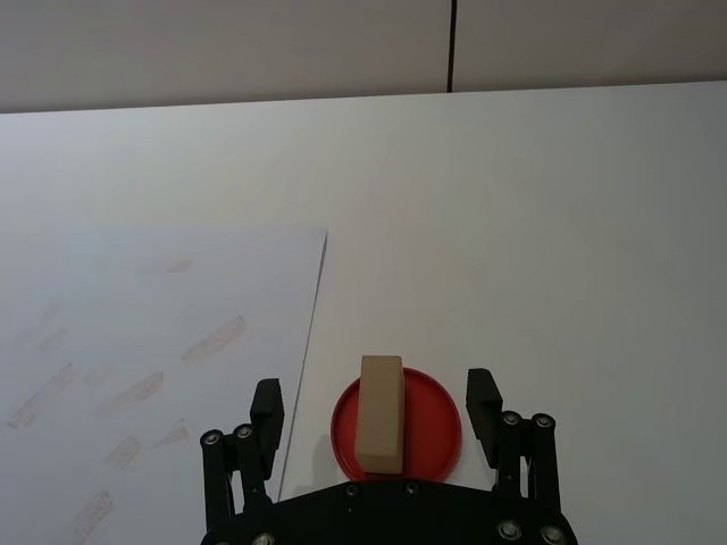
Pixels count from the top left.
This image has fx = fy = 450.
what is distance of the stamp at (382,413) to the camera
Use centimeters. Roughly 19.4 centimeters from the viewpoint.
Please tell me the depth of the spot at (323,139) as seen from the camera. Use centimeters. That's 38.7 centimeters.
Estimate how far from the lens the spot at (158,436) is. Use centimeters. Looks like 24.0 centimeters.
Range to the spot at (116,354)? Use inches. Depth: 10.8 inches.
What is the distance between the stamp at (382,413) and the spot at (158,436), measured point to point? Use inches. roughly 5.1 inches
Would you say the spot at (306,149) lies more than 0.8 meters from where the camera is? Nope.
